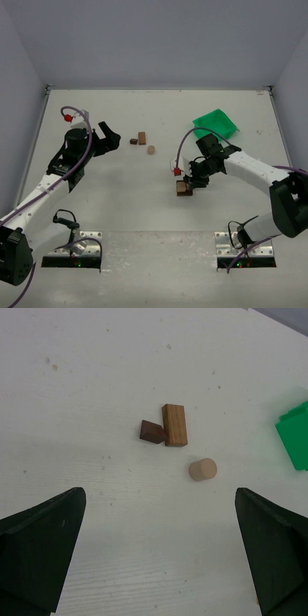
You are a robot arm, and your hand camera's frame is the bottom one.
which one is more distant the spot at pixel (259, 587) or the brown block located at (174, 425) the brown block located at (174, 425)
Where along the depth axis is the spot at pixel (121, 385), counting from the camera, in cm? 34.6cm
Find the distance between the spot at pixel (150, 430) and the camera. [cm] 33.2cm
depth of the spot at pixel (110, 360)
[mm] 347mm
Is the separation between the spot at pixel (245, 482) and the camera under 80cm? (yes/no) yes
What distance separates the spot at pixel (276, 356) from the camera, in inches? 20.3in
